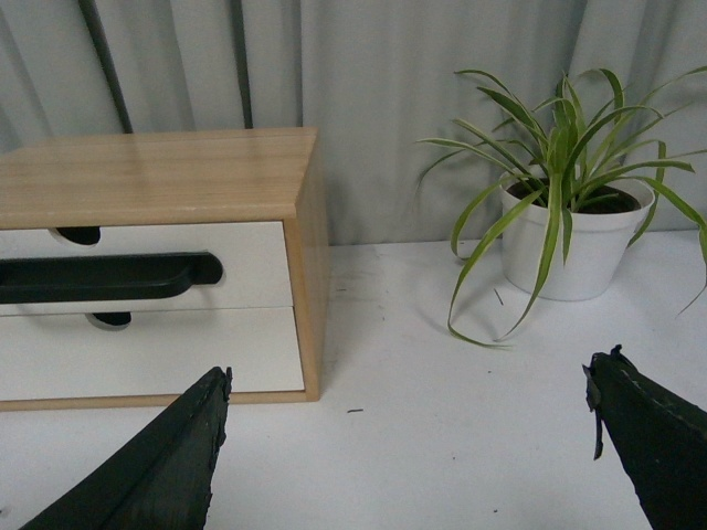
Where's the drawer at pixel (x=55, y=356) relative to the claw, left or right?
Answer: Left!
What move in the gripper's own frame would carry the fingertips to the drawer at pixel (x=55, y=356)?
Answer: 0.282 m left; 0.199 m down; 0.230 m forward.
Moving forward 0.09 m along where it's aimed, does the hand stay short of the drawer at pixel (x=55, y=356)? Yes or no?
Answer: Yes.
